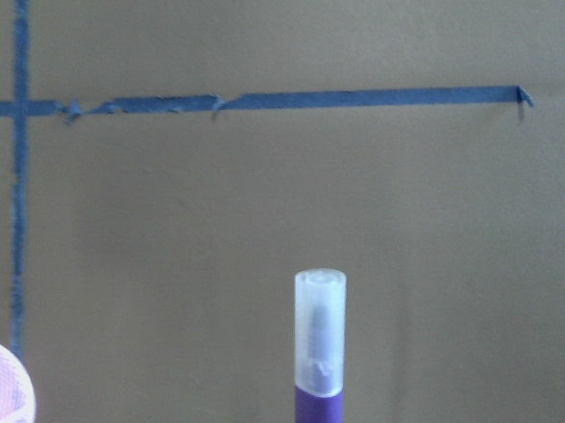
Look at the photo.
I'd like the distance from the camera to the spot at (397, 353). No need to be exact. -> The spot at (397, 353) sits about 293 mm away.
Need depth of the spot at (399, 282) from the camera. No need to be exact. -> 301 mm from the camera.
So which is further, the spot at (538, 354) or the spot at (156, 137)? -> The spot at (156, 137) lies farther out.
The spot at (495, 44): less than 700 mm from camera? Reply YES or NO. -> YES
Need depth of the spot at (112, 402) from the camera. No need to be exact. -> Depth: 302 mm.
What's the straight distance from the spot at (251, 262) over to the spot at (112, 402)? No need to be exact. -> roughly 135 mm
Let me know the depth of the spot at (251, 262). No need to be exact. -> 314 mm, roughly.
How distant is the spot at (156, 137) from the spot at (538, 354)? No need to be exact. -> Approximately 303 mm.
